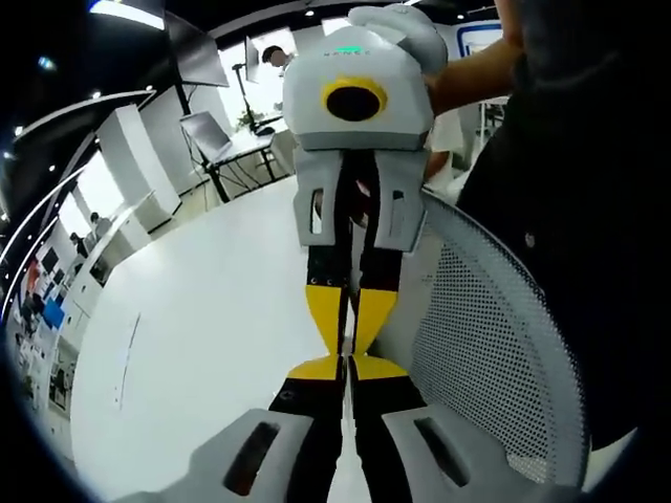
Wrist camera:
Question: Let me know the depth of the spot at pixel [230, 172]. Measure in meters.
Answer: 2.359 m

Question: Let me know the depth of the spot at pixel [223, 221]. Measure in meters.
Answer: 0.639 m

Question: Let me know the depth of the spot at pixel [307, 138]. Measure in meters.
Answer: 0.109 m

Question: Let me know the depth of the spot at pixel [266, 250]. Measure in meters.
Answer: 0.469 m

